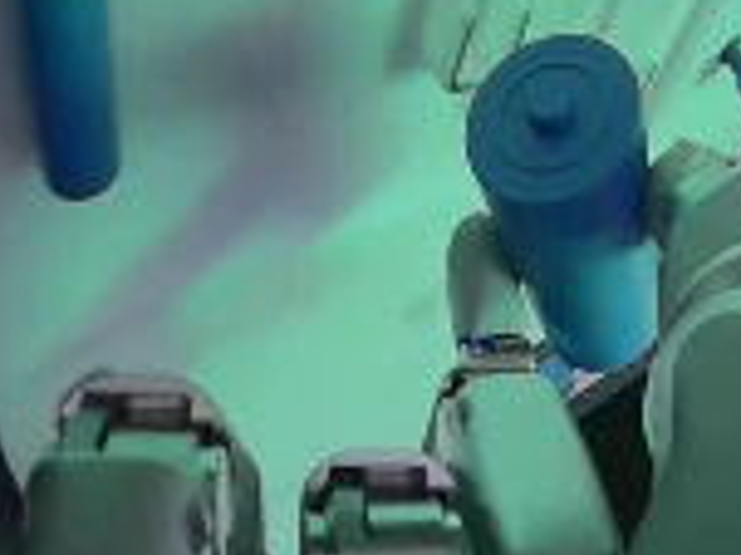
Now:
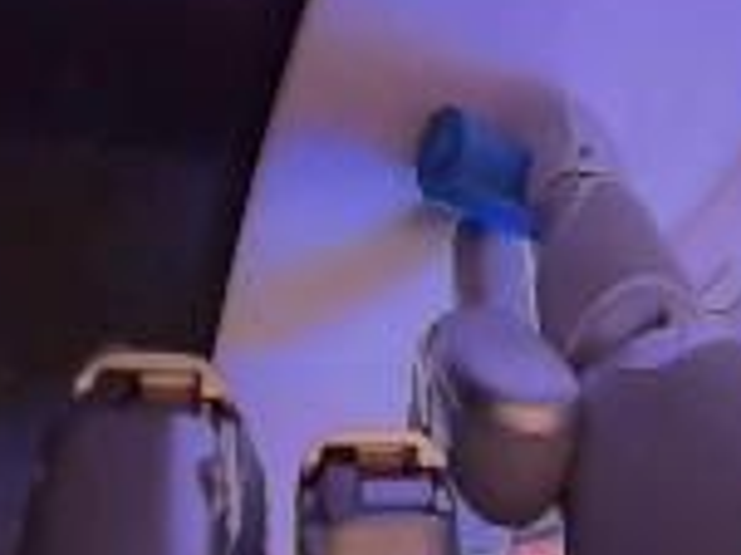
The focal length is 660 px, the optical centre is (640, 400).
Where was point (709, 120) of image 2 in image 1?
out of view
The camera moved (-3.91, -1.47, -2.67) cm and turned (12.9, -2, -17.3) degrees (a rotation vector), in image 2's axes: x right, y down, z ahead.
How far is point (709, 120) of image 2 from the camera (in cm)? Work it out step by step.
Match in image 1: out of view, so can't triangulate
Depth by eye ≈ 14.4 cm
